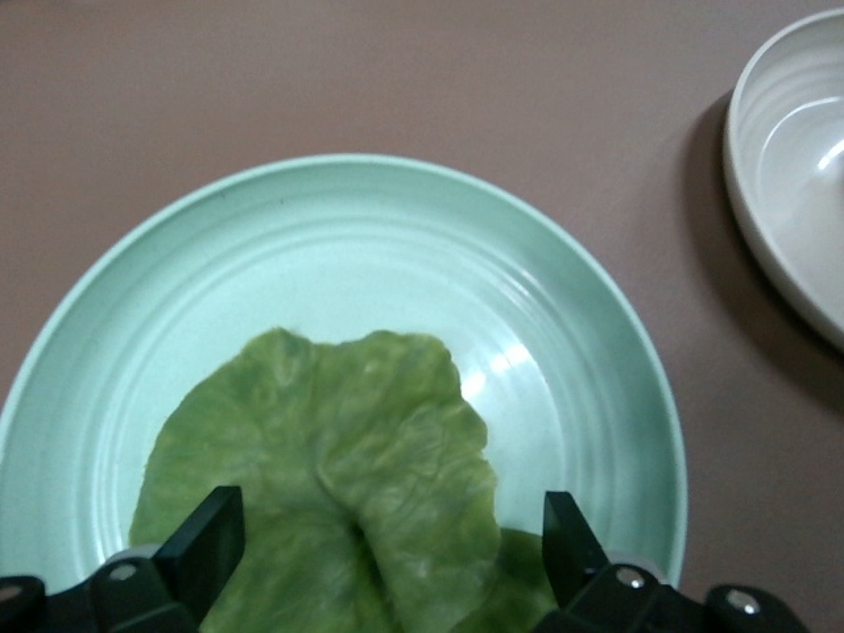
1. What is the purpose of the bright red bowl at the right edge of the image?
The bowl at the right edge is not bright red; it is whitish-grey, and its purpose is not evident.
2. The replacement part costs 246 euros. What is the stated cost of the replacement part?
246 euros
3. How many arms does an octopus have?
An octopus has eight arms.
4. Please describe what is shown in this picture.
The picture shows a green, lettuce-like leaf on a pale green plate between two black gripper fingers, with part of a whitish bowl to the right on a brown surface.
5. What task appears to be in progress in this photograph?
A gripper appears to be picking up or placing a leafy green item on a plate.
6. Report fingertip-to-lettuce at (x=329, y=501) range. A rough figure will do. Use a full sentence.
From the end effector fingertips to the lettuce at (x=329, y=501) it is 24 millimetres.
